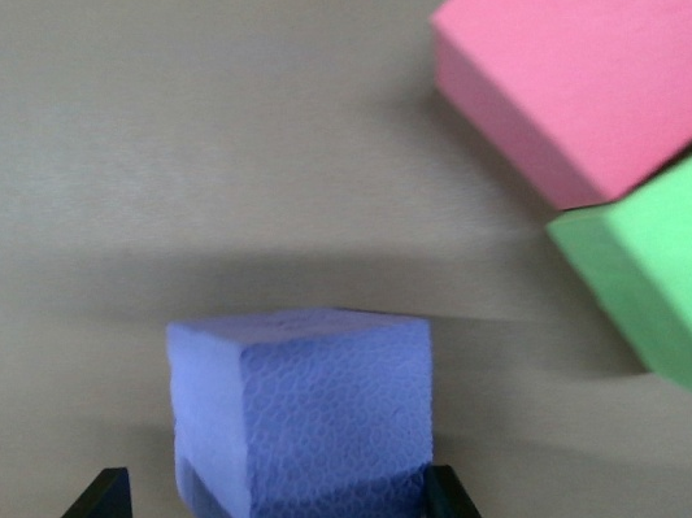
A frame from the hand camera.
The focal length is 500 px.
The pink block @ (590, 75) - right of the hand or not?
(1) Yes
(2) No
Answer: 1
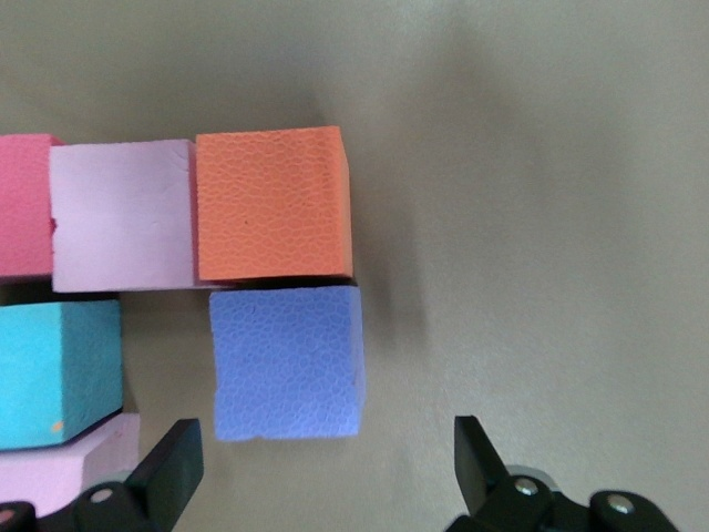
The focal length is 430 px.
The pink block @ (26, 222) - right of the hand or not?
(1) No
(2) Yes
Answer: 1
